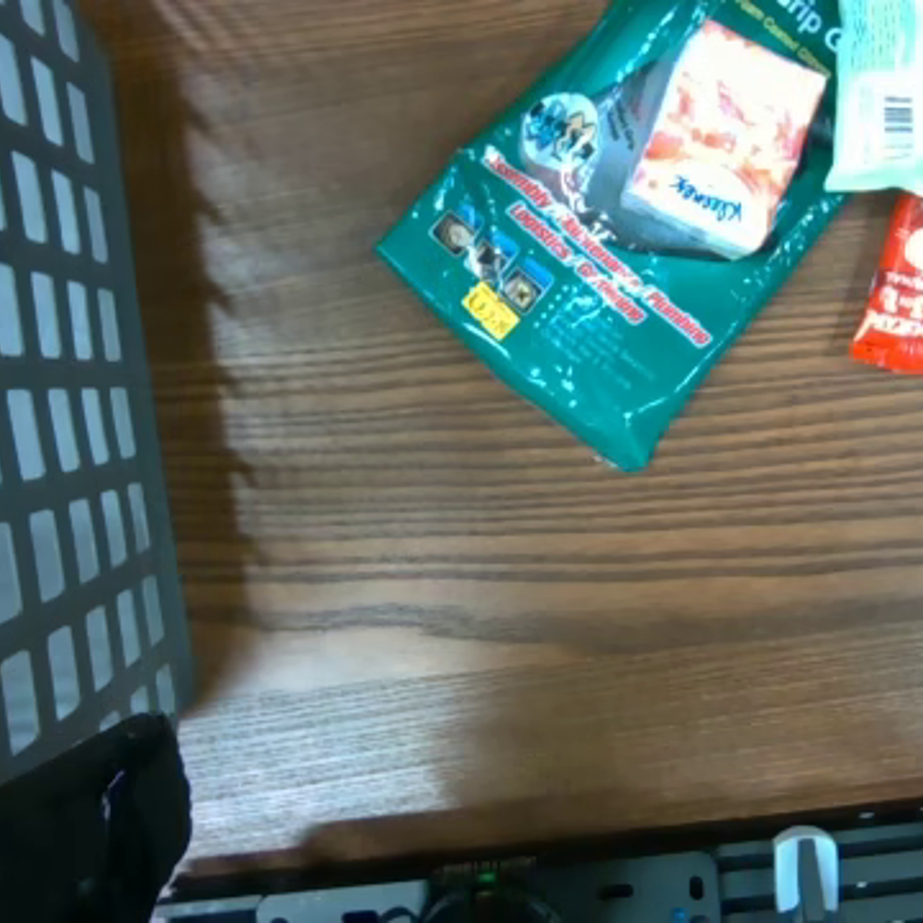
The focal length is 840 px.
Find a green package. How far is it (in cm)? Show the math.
Location: (601, 242)
Edge pixels: (533, 87), (784, 278)
Size in the image = √((784 − 533)² + (278 − 87)²) = 315 px
Physical size ≈ 12.5 cm
Depth = focal length × physical size / size in the image = 840 × 12.5 / 315 = 33.3 cm
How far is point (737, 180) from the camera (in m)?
0.310
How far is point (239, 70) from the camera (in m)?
0.344
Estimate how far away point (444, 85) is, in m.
0.345
